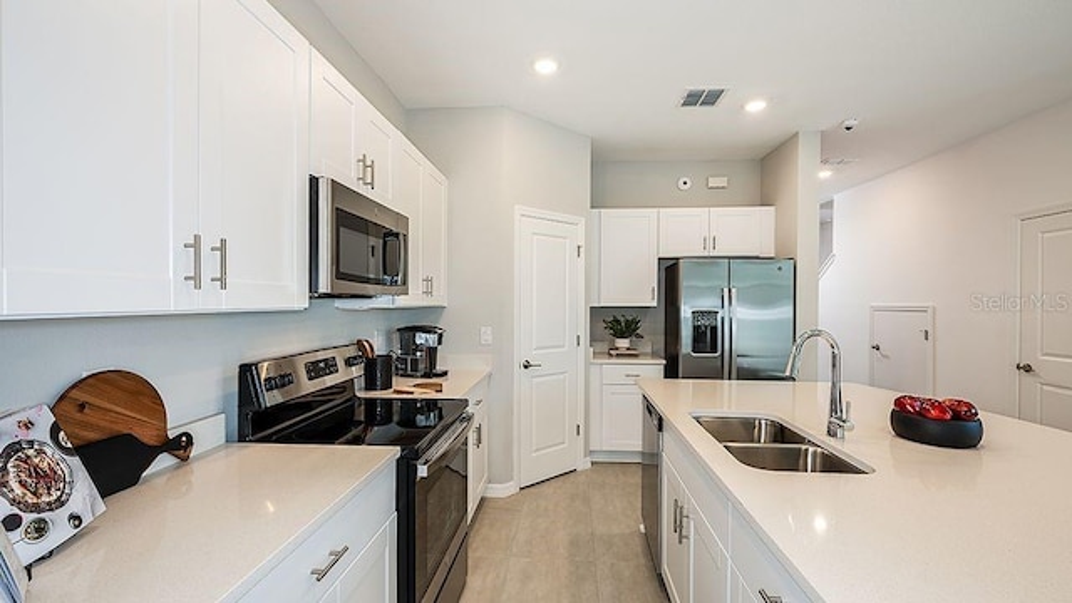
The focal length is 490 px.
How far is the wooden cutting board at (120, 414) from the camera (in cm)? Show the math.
Opposite edges: (55, 416), (190, 434)
True span ≈ 33.2 cm
Span in the image = √((190 - 55)² + (434 - 416)²) = 136 px
Distance from the camera = focal length × true span / span in the image = 490 × 33.2 / 136 = 119.6 cm
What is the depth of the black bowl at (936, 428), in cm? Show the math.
Opposite edges: (889, 424), (983, 435)
True span ≈ 29.3 cm
Span in the image = √((983 - 889)² + (435 - 424)²) = 95 px
Distance from the camera = focal length × true span / span in the image = 490 × 29.3 / 95 = 151.1 cm
